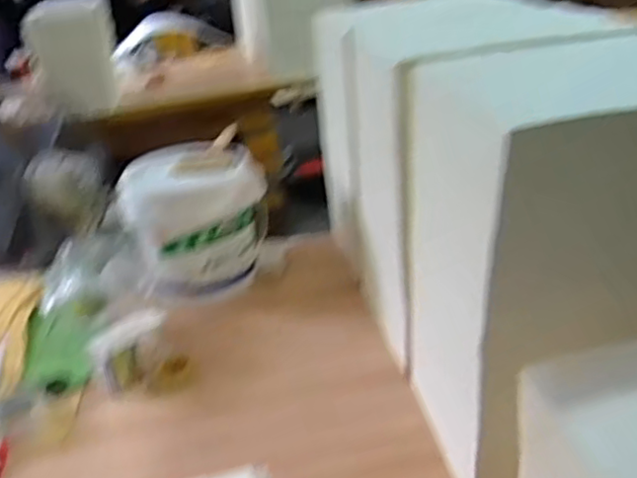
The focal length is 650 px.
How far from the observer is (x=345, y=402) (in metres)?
0.928

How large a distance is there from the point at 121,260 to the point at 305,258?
1.223 ft

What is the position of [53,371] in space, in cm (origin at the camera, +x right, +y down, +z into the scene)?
(-44.7, 22.4, 109.2)

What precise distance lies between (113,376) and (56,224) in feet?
2.001

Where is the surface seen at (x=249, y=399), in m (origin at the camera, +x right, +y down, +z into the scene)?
(-0.104, 0.242, 0.977)

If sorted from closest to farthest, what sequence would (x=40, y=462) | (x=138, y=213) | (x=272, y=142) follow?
(x=40, y=462) < (x=138, y=213) < (x=272, y=142)

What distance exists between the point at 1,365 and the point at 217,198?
0.466 meters

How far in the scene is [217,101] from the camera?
8.430ft

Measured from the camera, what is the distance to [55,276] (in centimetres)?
124.0

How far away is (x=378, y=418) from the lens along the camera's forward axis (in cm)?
89.6

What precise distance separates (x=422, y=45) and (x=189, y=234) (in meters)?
0.541

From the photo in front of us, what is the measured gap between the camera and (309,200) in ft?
8.127

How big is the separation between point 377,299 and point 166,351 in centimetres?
36.5

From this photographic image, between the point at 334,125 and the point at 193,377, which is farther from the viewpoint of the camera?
the point at 334,125

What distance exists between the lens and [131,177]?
46.76 inches

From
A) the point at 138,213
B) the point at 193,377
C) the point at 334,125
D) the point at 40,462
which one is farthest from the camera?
the point at 334,125

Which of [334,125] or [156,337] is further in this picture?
[334,125]

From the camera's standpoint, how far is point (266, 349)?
1.043m

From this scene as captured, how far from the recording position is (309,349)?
1.021 m

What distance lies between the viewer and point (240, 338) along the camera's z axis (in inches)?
42.19

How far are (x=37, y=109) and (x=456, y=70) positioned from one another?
212.4 centimetres

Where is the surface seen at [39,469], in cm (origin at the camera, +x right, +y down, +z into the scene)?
(-39.5, 32.6, 91.4)
